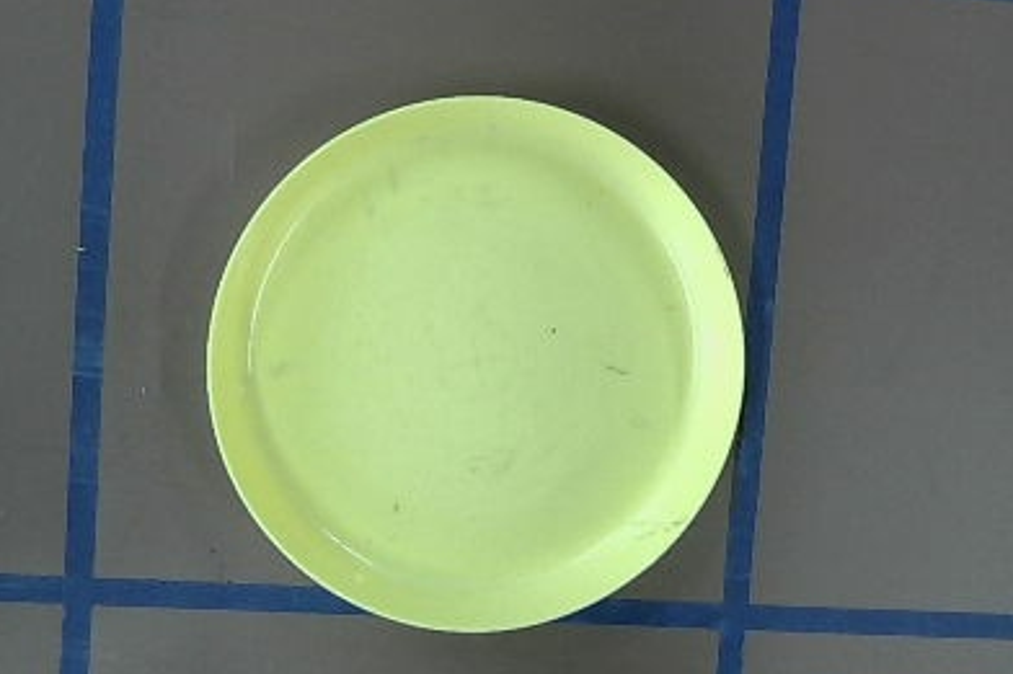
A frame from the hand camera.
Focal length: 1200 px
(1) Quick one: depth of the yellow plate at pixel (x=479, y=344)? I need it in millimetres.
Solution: 424 millimetres.
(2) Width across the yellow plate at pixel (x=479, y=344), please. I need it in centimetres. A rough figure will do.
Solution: 19 centimetres.
